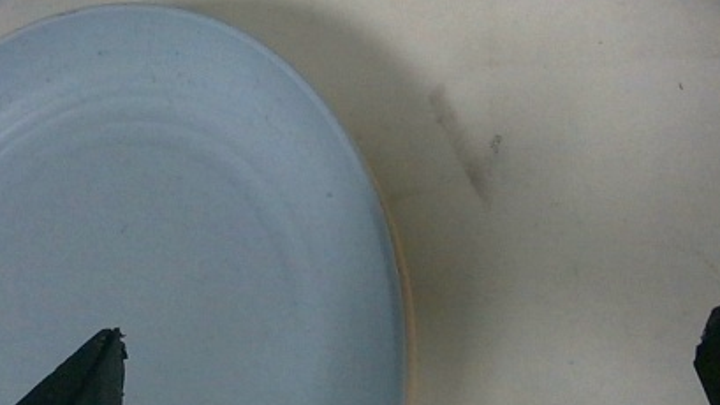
Operator: Along the tool's pointing axis, how far past the tip is the light blue plate at <125, 168>?
Robot: 14 cm
Operator: Relative to where the hand is now, is the light blue plate at <125, 168> left or right?
Robot: Left
